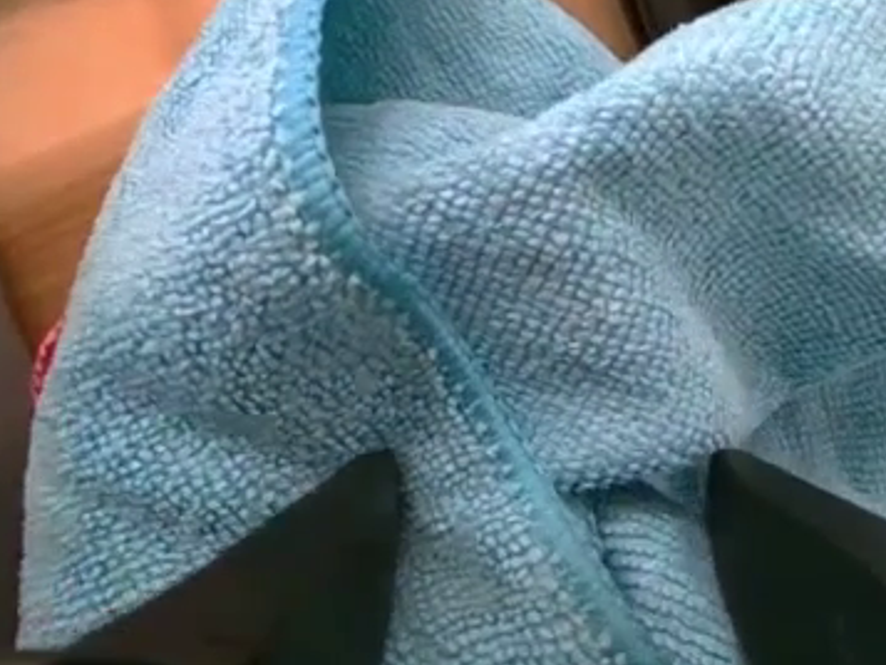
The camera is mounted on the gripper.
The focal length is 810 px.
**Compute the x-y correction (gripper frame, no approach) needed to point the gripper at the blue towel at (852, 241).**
Right by 1.5 in, up by 1.2 in

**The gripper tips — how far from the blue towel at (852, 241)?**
About 2.0 in

